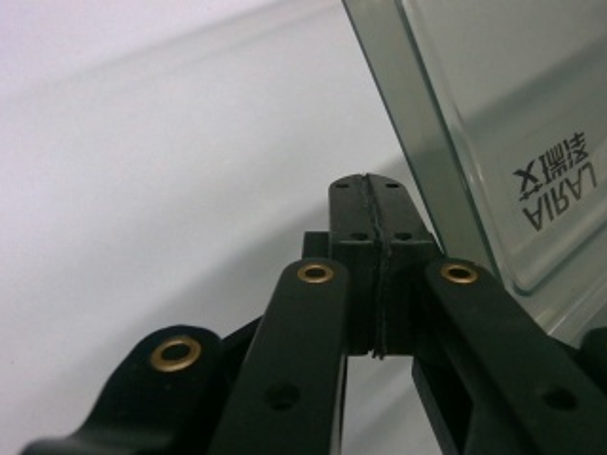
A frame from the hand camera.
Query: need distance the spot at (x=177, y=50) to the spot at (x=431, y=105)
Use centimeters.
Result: Roughly 10.0 cm in a straight line.
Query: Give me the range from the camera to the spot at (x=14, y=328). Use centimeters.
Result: 11.4 cm or so.
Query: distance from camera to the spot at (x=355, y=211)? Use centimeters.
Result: About 9.8 cm.
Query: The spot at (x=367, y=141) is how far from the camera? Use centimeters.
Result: Maybe 15.2 cm.
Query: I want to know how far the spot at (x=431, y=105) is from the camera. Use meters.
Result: Depth: 0.144 m.
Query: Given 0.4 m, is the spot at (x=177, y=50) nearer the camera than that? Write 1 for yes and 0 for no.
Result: 1
